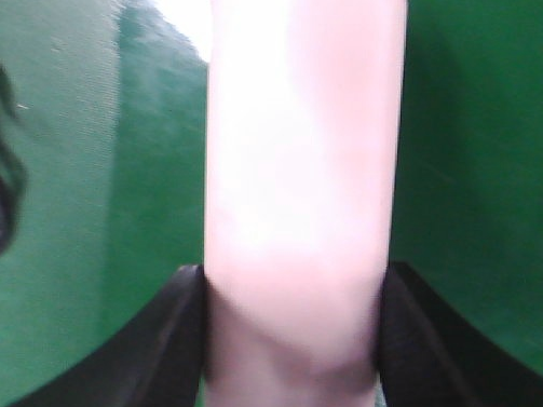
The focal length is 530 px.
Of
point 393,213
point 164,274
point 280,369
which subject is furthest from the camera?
point 164,274

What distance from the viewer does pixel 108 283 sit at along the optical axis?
0.245m

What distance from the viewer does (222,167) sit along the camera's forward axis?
0.365 feet

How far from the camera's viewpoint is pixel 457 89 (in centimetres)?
19.8

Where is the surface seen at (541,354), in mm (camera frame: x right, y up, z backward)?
(113, -63, -225)

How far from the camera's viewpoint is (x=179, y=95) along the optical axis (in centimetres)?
21.4

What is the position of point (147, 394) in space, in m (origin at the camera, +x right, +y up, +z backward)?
(-0.018, -0.028, -0.082)

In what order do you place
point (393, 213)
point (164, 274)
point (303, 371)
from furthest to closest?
point (164, 274), point (393, 213), point (303, 371)

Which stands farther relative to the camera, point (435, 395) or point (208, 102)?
point (208, 102)

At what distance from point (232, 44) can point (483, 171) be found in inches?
5.34

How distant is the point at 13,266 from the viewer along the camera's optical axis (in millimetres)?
248

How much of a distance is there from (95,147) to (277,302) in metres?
0.153

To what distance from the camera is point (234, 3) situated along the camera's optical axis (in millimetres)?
105

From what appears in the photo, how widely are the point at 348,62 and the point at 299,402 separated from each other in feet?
0.219

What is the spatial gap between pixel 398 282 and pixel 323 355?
0.116 ft

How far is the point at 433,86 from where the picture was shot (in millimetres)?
199

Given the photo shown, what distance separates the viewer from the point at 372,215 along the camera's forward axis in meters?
0.111

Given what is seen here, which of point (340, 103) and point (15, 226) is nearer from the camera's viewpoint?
point (340, 103)

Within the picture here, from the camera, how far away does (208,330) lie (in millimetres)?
119

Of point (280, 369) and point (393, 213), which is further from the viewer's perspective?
point (393, 213)

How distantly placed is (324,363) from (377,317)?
0.041 m

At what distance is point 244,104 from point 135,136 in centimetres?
12.7

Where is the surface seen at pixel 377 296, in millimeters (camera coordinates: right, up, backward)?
(23, -20, -116)
